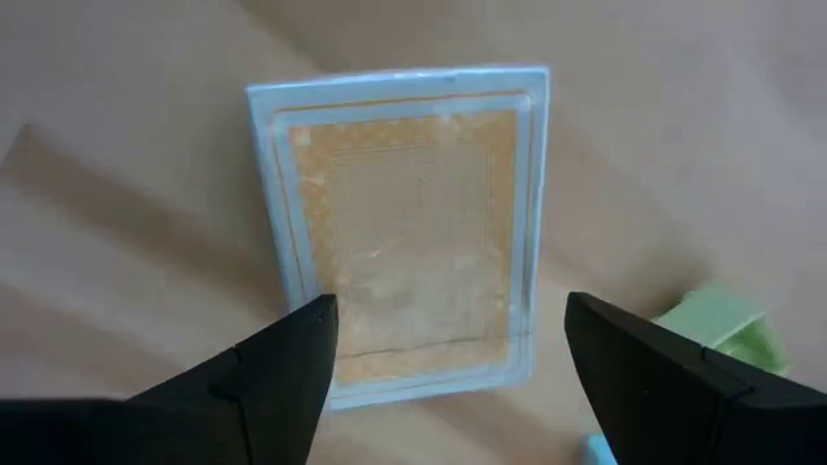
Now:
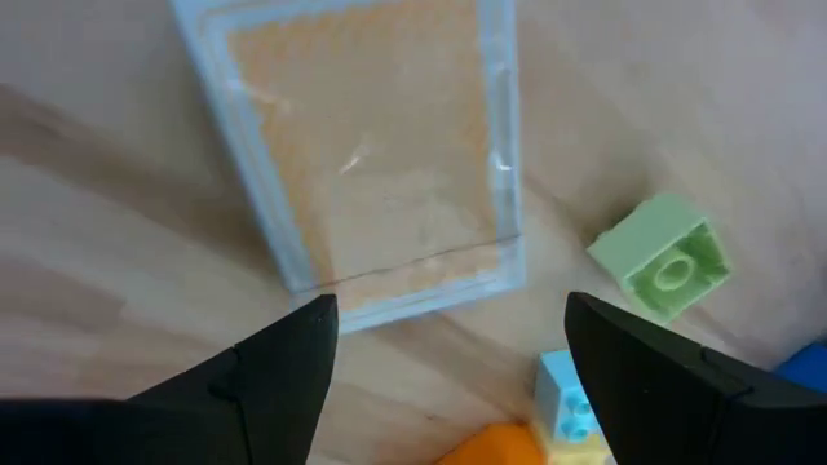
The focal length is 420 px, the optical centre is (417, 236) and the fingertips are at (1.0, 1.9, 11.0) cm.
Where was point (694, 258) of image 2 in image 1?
[748, 352]
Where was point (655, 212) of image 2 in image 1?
[703, 304]
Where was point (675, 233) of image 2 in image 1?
[726, 327]
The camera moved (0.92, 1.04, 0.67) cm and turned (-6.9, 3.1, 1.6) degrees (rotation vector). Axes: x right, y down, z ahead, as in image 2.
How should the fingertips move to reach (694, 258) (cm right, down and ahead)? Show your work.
Match in image 1: (748, 352)
Lens distortion: small
With the camera's turn undone = (748, 352) rotated by (6.9, -3.1, -1.6) degrees = (708, 287)
Shift in y = 287 - 258 = 29 px
Pixels from centre = 287 - 236 = 51 px
Depth = (focal length * move down - pixels from centre * move ahead) / shift = (420 * 1.04 - 51 * 0.67) / 29 = (436.8 - 34.17) / 29 = 402.63 / 29 = 13.9 cm
Right of the camera: about 9.3 cm
Down from the camera: about 0.8 cm
Offset = (right, down, depth) - fingertips = (9.3, 0.8, 13.9) - (1.0, 1.9, 11.0) = (8.3, -1.1, 2.9) cm
Between the fingers? no
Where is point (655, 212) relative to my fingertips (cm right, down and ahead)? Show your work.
Match in image 1: (703, 304)
Lens distortion: small
With the camera's turn undone = (703, 304) rotated by (6.9, -3.1, -1.6) degrees = (669, 244)
Shift in y = 244 - 212 = 32 px
Pixels from centre = 244 - 236 = 8 px
Depth = (focal length * move down - pixels from centre * move ahead) / shift = (420 * 1.04 - 8 * 0.67) / 32 = (436.8 - 5.36) / 32 = 431.44 / 32 = 13.5 cm
Right of the camera = (x - centre x) * depth / focal length = (655 - 417) * 13.5 / 420 = 7.7 cm
Down from the camera = (y - centre y) * depth / focal length = (212 - 236) * 13.5 / 420 = -0.8 cm
Offset = (right, down, depth) - fingertips = (7.7, -0.8, 13.5) - (1.0, 1.9, 11.0) = (6.7, -2.7, 2.5) cm
Between the fingers? no
